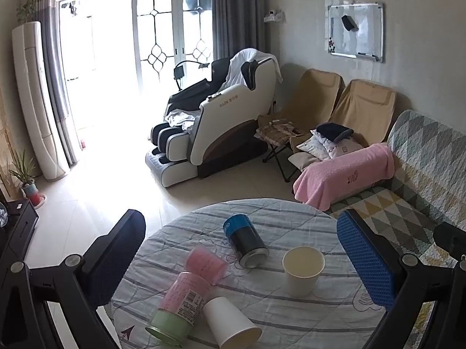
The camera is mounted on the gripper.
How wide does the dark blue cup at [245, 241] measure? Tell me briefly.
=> 6.4 centimeters, roughly.
